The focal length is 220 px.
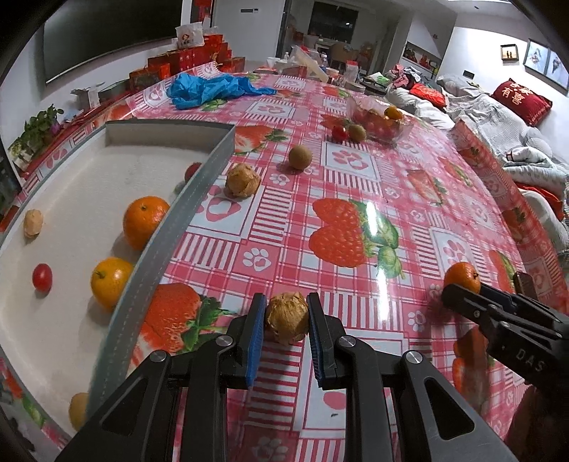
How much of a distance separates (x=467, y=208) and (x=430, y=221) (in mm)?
133

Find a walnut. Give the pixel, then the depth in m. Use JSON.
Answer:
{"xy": [287, 322], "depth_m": 0.103}

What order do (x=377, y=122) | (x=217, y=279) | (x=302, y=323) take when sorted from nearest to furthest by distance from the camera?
(x=302, y=323), (x=217, y=279), (x=377, y=122)

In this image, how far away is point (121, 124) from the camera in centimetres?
19.8

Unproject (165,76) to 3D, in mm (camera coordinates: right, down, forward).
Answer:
(-935, -1285, 1126)

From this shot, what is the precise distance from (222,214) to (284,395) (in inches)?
5.50

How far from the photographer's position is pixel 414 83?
1694 millimetres

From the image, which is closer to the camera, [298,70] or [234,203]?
[234,203]

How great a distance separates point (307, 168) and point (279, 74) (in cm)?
73.6

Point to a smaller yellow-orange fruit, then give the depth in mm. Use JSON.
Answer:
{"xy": [111, 283], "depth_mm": 88}

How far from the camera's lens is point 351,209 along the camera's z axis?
200 millimetres

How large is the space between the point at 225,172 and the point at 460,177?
16.99 inches

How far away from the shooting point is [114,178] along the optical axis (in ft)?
0.575

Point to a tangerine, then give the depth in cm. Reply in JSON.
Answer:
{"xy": [145, 222], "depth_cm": 11.8}

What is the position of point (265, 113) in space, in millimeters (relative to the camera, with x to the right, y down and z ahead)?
(-34, -211, 311)

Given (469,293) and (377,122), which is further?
(377,122)

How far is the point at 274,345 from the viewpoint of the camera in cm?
12.1

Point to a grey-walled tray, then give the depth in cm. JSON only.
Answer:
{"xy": [199, 192], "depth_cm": 16.5}

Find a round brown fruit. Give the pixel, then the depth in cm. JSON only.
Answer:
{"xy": [301, 157], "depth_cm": 21.1}

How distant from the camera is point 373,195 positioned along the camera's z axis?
0.219 meters

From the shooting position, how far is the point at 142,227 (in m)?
0.117

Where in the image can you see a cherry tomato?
(42,278)

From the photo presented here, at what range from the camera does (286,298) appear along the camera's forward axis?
0.110 metres
